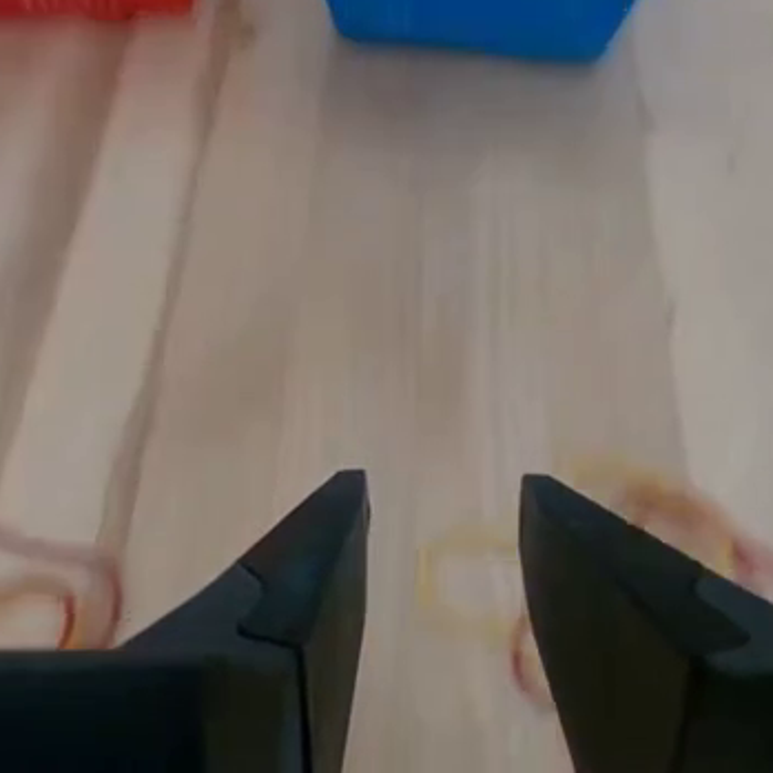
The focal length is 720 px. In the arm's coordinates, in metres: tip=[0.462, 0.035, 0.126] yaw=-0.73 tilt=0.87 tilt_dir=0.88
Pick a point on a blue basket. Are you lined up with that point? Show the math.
Blue basket: at (514, 16)
Spot straight below the gripper: (435, 642)
Offset right in the picture: about 0.042 m
Offset up in the picture: about 0.253 m
Picture right, in the arm's axes = (cos(yaw), sin(yaw)) = (cos(-0.73), sin(-0.73)) = (0.745, -0.667)
Picture up, in the arm's axes = (-sin(yaw), cos(yaw)) = (0.667, 0.745)
Move = offset right * picture right + offset up * picture up = 0.042 * (0.745, -0.667) + 0.253 * (0.667, 0.745) = (0.200, 0.160) m
Goal = tip + move = (0.462, 0.035) + (0.200, 0.160) = (0.662, 0.195) m
Distance to move = sqrt(0.200^2 + 0.160^2) = 0.256 m
Lined up (within 0.02 m)? 0.256 >= 0.02, so no
